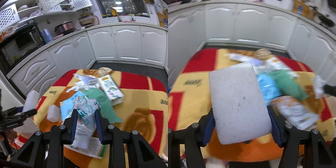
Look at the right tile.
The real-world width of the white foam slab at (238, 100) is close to 57 mm.
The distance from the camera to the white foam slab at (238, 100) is 103 mm.
